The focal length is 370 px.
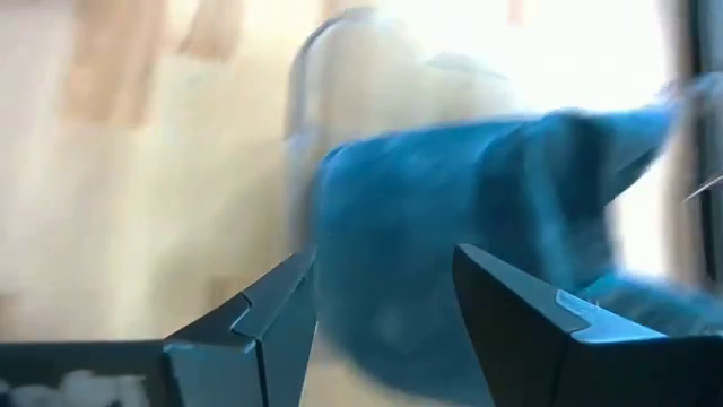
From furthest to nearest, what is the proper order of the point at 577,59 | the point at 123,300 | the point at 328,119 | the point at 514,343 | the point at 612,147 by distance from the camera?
the point at 577,59
the point at 328,119
the point at 123,300
the point at 612,147
the point at 514,343

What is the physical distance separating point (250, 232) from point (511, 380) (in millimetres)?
171

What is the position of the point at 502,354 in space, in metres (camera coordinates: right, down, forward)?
(0.030, 0.032, 0.078)

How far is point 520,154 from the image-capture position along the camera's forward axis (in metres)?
0.158

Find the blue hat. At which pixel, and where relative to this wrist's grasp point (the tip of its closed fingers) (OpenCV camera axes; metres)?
(473,226), offset (0.039, -0.009, 0.051)

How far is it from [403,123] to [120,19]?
18.2cm

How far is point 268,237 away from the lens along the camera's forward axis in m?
0.218

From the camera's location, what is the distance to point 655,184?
33.1 centimetres

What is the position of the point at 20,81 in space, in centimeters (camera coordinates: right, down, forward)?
(-17.6, -6.3, 18.8)

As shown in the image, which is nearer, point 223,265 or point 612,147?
point 612,147

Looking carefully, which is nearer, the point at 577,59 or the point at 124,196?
the point at 124,196

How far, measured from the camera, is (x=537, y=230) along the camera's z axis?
152 millimetres

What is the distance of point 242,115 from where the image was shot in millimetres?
221

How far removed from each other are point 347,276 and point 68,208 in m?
0.150

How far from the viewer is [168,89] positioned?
21.0 cm

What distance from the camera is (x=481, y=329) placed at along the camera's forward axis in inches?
3.45

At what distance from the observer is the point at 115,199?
0.195 meters

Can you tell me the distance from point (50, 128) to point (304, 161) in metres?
0.134
